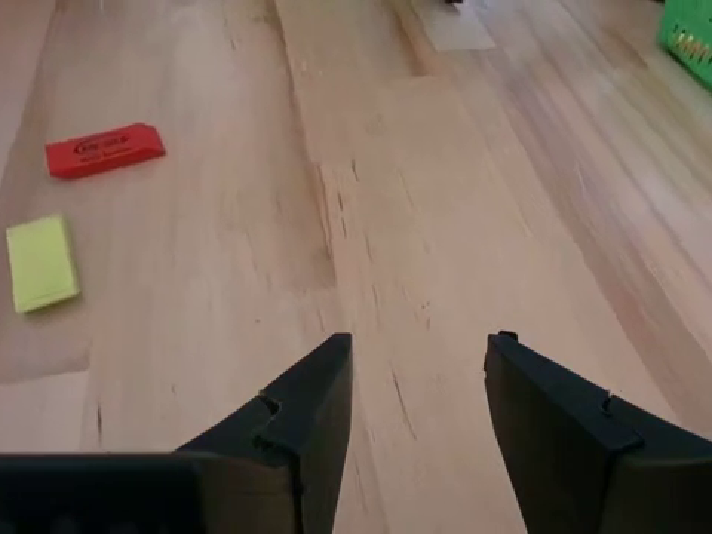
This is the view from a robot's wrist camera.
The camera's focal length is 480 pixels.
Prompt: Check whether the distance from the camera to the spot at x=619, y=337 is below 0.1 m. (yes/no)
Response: No.

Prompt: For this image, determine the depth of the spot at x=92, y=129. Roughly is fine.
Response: ~0.25 m.

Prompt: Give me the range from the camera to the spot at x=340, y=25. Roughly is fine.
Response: ~0.32 m.

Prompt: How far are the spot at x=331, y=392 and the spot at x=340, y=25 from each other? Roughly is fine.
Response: ~0.30 m.

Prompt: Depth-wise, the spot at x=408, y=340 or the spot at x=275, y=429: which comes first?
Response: The spot at x=275, y=429.

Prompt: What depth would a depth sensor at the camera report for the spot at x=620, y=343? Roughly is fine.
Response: ~0.19 m.

